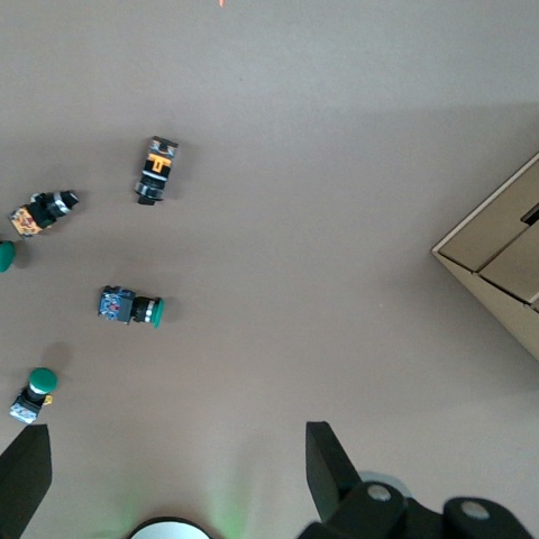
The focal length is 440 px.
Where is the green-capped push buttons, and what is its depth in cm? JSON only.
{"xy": [131, 307], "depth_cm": 54.7}
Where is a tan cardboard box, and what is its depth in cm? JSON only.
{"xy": [519, 271], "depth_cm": 42.2}
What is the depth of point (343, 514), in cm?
9.7
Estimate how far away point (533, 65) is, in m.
0.478
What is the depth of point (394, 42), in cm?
46.7
